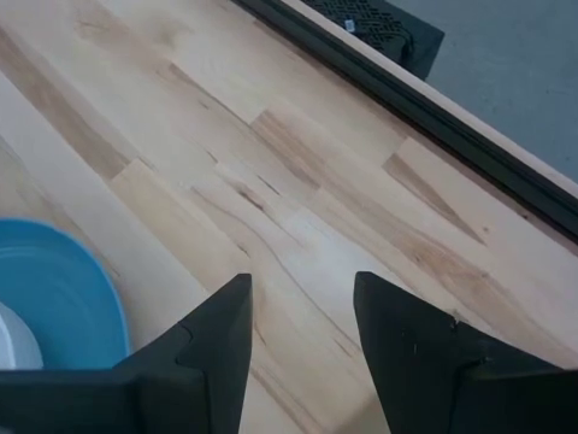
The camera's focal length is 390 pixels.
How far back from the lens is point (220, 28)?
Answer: Around 16.0 inches.
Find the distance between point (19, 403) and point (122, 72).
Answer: Around 16.7 inches.
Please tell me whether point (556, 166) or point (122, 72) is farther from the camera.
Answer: Point (556, 166).
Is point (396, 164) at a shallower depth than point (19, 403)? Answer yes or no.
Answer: No.
